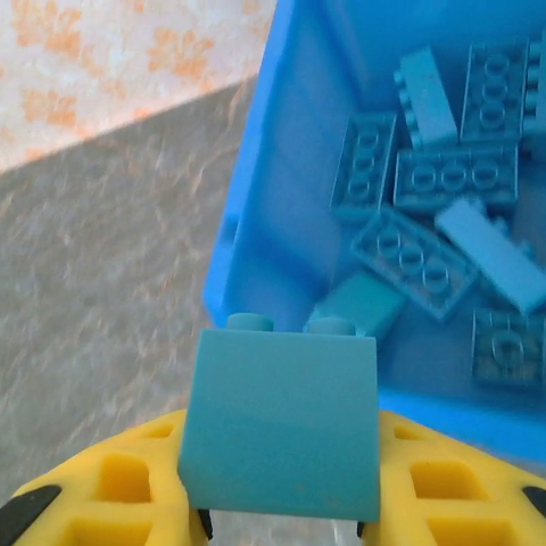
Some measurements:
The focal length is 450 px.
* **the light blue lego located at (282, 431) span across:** 31 mm.
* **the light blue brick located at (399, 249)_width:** 34 mm.
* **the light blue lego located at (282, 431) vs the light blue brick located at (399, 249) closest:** The light blue lego.
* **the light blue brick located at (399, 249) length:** 65 mm.
